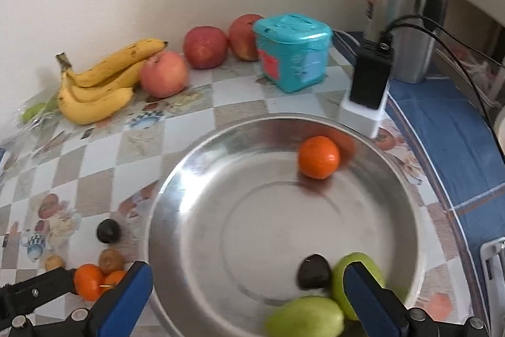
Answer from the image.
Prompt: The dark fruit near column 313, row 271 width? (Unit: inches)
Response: 1.1 inches

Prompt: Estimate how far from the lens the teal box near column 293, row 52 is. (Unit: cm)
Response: 23.4 centimeters

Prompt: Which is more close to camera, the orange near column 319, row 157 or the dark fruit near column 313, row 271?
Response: the dark fruit

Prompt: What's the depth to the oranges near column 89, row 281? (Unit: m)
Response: 0.177 meters

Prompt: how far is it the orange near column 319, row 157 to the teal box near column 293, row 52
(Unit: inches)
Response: 5.3 inches

